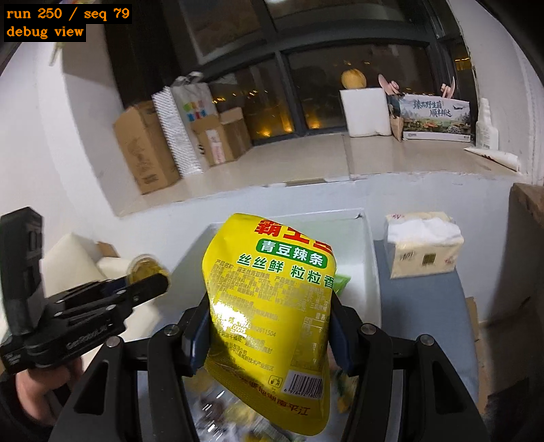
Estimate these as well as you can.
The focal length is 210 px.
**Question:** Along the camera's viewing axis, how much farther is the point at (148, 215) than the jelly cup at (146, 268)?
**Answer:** Roughly 46.7 cm

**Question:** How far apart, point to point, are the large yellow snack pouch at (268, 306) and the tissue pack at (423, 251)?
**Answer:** Roughly 29.8 cm

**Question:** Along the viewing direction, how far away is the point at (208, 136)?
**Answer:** Roughly 74.9 cm

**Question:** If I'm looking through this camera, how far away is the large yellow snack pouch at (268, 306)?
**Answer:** Roughly 8.6 cm

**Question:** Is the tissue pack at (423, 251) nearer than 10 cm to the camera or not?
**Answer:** No

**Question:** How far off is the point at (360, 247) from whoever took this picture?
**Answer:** Roughly 33.6 cm

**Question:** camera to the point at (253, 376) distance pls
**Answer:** Roughly 7.2 cm

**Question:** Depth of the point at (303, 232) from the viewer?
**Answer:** Roughly 35.1 cm

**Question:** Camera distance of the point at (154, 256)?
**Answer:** Roughly 80.5 cm

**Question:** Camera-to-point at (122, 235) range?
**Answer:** Roughly 80.8 cm

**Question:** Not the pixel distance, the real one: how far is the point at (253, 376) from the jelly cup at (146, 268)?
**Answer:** Roughly 16.4 cm

